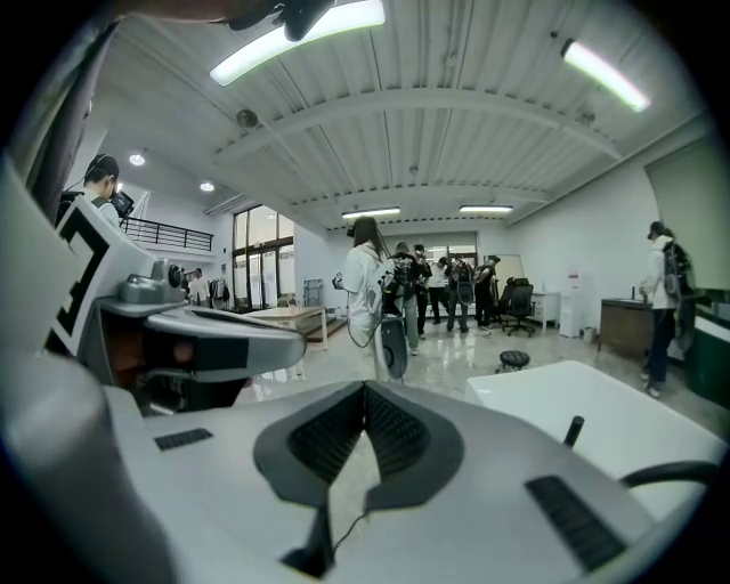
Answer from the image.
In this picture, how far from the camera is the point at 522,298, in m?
It's 2.797m away.

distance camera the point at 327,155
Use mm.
I'd say 1949mm.

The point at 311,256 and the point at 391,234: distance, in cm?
It's about 245.2cm.

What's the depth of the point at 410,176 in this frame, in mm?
Looks like 2511mm.

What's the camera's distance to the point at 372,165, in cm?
Close to 225.0cm.

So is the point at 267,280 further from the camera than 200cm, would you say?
yes

